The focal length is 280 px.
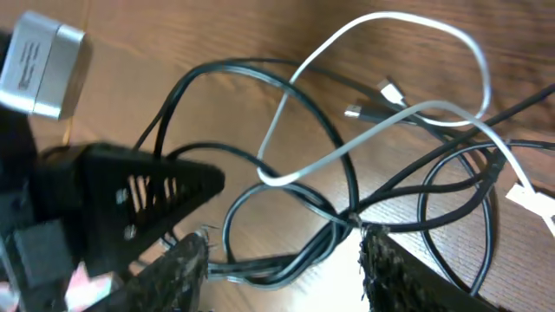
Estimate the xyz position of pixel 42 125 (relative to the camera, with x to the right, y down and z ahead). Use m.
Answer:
(-0.563, -0.071, 0.674)

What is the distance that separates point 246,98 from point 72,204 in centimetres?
24.5

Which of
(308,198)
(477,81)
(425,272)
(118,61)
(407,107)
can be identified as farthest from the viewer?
(118,61)

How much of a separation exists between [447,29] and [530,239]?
0.167 meters

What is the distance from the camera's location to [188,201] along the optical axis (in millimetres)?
176

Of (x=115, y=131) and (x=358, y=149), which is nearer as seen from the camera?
(x=358, y=149)

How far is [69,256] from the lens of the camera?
0.411 feet

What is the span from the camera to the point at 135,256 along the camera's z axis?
15.5 centimetres

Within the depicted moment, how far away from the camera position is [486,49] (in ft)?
0.680

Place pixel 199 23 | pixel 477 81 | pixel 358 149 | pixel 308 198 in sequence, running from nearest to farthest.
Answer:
pixel 308 198 < pixel 477 81 < pixel 358 149 < pixel 199 23

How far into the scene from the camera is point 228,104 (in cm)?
36.7

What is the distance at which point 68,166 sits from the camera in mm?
129

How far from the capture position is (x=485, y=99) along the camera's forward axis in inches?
8.18

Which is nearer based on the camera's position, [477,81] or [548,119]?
[548,119]

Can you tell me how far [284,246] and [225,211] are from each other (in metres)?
0.097

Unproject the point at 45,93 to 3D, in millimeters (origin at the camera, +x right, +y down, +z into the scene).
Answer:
(-102, -27, 123)

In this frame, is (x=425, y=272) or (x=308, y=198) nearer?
(x=425, y=272)

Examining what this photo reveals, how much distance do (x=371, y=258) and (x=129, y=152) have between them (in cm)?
14.0

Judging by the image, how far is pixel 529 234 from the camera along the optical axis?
194 mm

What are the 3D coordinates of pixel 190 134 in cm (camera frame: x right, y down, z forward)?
(-12.4, -2.9, 41.2)

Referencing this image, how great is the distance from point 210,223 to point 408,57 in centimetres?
30.9

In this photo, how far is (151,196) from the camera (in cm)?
16.3

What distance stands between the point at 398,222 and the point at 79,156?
0.238 meters
